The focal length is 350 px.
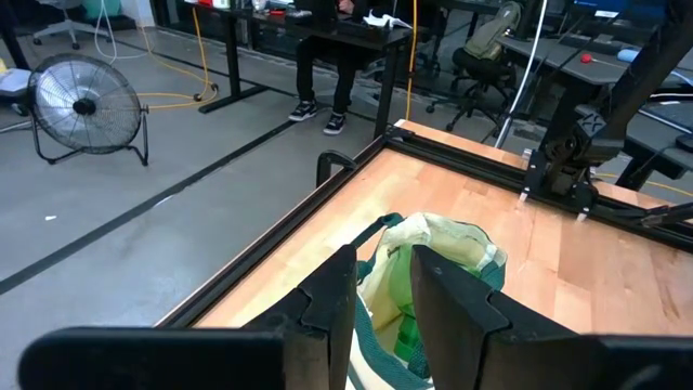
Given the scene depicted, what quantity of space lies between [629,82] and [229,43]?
2.997 metres

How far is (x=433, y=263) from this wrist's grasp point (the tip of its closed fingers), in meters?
0.023

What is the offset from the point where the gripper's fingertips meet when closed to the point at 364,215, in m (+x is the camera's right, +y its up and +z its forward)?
(0.015, -0.010, 0.503)

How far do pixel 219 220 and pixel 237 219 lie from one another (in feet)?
0.305

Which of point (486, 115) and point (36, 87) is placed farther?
point (486, 115)

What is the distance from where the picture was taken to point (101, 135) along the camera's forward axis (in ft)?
6.742

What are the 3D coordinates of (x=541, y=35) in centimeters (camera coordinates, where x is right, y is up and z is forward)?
(66.4, 56.4, 119.9)

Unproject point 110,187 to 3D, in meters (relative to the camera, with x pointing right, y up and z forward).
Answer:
(-1.357, 0.060, 1.974)

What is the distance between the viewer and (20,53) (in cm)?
283.8

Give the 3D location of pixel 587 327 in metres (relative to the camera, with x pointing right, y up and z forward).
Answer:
(0.321, -0.174, 0.468)

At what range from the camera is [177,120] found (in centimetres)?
271.6

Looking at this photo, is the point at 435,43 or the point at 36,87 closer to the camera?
the point at 36,87

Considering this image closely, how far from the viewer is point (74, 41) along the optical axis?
12.412 feet

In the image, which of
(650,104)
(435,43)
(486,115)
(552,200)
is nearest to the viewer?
(552,200)

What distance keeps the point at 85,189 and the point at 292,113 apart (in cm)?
152.5

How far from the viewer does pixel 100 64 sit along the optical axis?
197.0 centimetres

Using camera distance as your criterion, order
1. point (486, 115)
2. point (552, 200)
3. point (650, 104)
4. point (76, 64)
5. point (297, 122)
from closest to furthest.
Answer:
point (552, 200)
point (650, 104)
point (76, 64)
point (297, 122)
point (486, 115)

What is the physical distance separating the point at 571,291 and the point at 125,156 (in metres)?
2.511

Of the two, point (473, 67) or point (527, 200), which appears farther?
point (473, 67)

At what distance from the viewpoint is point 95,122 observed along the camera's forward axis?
2.030 metres

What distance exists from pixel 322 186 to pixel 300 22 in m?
1.840

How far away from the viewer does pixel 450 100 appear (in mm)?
3438

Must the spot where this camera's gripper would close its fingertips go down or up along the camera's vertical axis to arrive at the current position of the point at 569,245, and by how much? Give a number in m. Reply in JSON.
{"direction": "down", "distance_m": 0.062}

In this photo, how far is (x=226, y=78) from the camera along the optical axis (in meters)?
3.514

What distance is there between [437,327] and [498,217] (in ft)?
2.048

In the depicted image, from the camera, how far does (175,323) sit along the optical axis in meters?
0.403

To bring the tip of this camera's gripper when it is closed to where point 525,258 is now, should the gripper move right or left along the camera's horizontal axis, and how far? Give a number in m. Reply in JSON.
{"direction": "right", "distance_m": 0.276}
